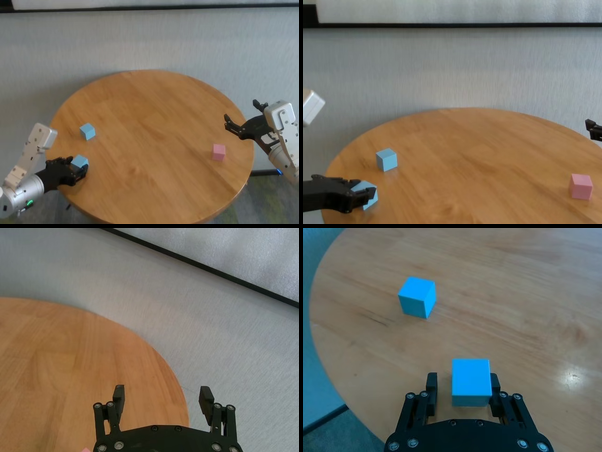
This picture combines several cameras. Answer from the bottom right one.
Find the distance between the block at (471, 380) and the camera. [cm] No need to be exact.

15 cm

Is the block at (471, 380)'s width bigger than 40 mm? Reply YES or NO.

NO

